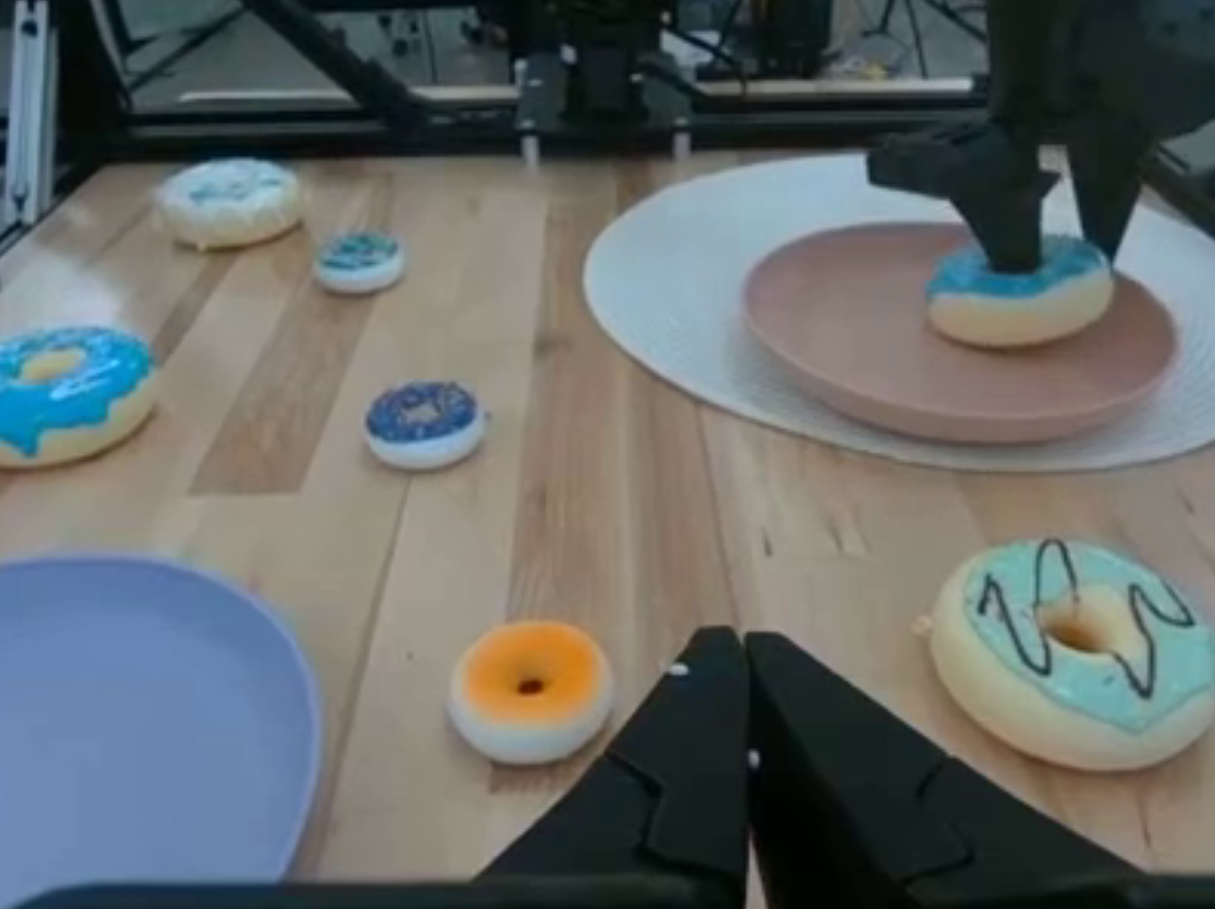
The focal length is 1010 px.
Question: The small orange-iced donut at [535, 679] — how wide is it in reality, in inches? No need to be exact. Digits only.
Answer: 2

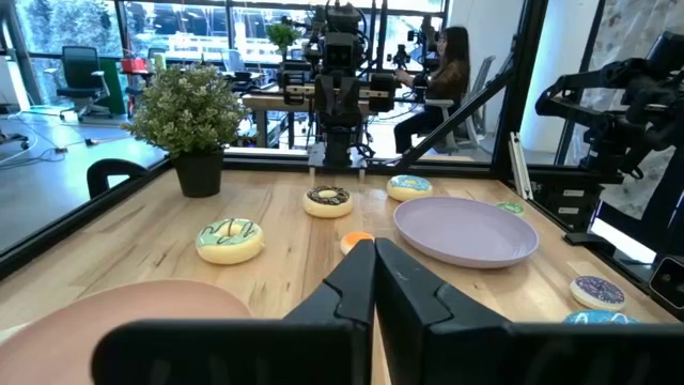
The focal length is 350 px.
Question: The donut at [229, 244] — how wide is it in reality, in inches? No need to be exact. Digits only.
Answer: 3

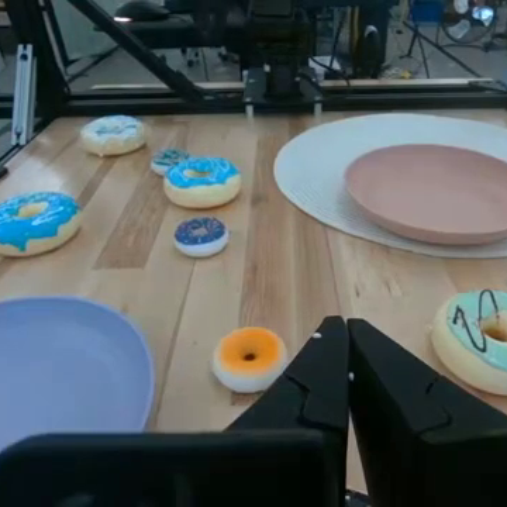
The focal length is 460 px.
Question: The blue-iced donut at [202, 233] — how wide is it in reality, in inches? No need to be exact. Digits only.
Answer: 2

